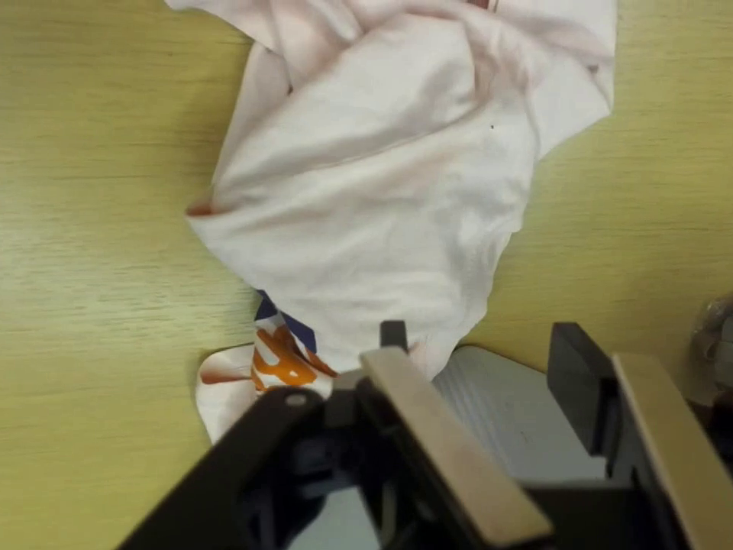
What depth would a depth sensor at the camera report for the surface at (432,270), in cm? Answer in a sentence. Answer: The estimated depth of the surface at (432,270) from the camera is 27.4 cm.
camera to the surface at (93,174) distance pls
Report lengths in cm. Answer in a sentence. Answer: The distance from the camera to the surface at (93,174) comes out to 26.6 cm.
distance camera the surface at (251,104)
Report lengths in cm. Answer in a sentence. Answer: The estimated depth of the surface at (251,104) from the camera is 25.2 cm.
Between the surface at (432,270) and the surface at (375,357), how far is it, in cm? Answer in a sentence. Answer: The Euclidean distance from the surface at (375,357) to the surface at (432,270) measures 14.6 cm.
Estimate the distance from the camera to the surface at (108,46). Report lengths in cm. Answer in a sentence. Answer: In camera coordinates, the surface at (108,46) has a depth of 23.6 cm.
